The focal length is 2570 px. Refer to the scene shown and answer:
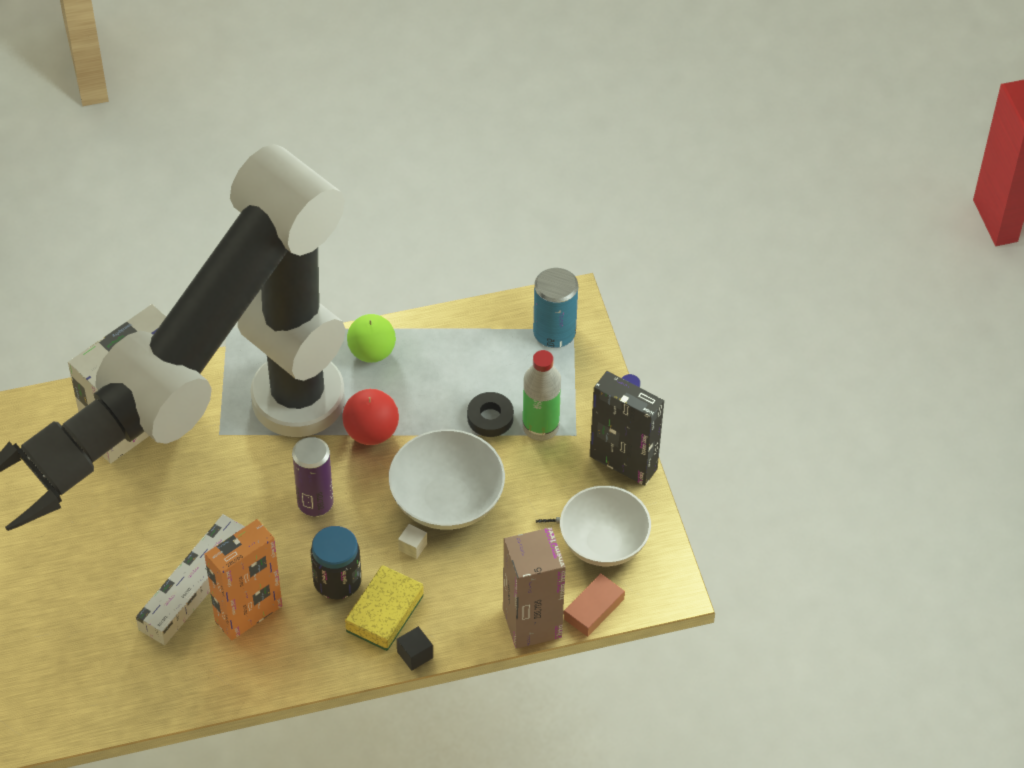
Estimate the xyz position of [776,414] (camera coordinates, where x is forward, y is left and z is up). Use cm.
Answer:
(461.8, -47.5, -5.5)

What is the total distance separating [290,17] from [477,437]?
5.504ft

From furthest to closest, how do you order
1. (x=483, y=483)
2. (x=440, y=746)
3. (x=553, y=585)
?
(x=440, y=746) > (x=483, y=483) > (x=553, y=585)

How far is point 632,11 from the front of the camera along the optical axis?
5205 millimetres

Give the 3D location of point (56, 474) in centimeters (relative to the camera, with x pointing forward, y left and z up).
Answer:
(340.2, 60.2, -12.0)

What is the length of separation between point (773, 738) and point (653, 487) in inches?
25.84

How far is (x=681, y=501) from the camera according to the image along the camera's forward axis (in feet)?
14.783

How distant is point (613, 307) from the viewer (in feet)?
15.609

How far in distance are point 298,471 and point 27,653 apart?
1.498ft

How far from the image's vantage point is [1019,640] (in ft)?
14.263

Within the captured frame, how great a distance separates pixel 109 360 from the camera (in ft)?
11.313

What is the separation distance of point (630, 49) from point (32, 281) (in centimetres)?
127.7

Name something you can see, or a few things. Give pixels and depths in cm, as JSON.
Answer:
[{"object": "bottle", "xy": [541, 398], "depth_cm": 374.9}, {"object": "bowl", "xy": [446, 479], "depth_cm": 378.9}]

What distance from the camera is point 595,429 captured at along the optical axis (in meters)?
3.756

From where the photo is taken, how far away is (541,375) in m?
3.725

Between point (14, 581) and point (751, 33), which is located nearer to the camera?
point (14, 581)

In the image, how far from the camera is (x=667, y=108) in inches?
198.84

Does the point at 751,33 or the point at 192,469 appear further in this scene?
the point at 751,33
